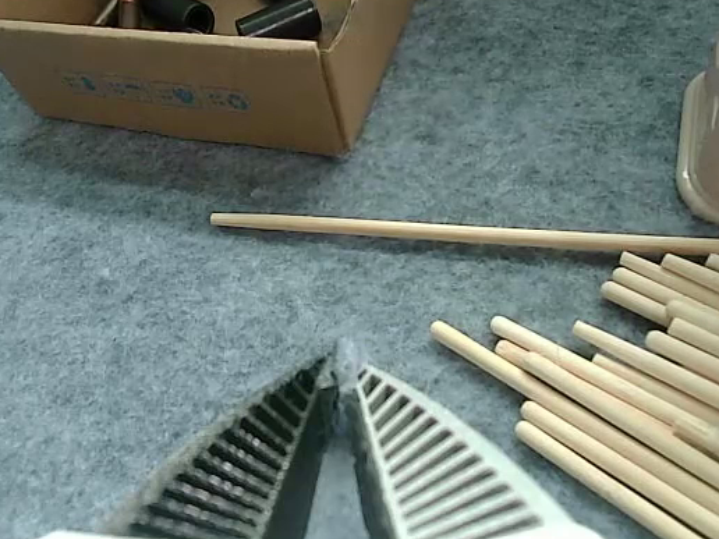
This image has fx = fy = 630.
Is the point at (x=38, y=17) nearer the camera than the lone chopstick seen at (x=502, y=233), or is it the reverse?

The lone chopstick seen at (x=502, y=233)

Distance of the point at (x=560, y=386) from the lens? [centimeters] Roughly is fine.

18 cm

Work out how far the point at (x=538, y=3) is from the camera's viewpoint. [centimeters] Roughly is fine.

27 cm

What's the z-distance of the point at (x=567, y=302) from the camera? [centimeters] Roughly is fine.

20 cm

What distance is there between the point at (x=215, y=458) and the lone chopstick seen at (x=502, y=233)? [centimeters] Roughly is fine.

14 cm

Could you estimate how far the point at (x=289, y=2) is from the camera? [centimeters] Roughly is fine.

27 cm

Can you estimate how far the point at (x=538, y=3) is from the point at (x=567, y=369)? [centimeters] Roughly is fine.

17 cm

